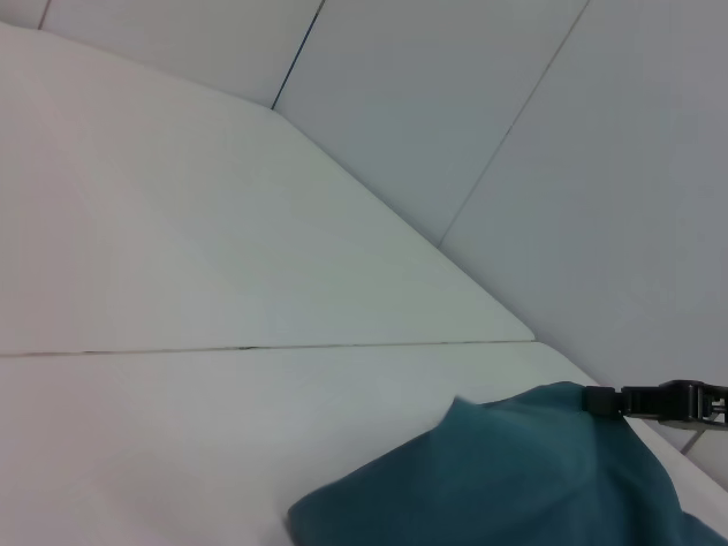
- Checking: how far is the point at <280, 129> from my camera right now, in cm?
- approx. 105.2 centimeters
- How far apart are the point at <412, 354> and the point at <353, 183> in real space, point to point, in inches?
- approx. 18.0 inches
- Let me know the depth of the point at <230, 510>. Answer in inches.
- approx. 13.0 inches
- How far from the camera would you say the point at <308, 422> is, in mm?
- approx. 428 millimeters
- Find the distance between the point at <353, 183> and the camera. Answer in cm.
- approx. 100.8 centimeters
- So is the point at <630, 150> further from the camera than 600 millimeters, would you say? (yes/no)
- yes
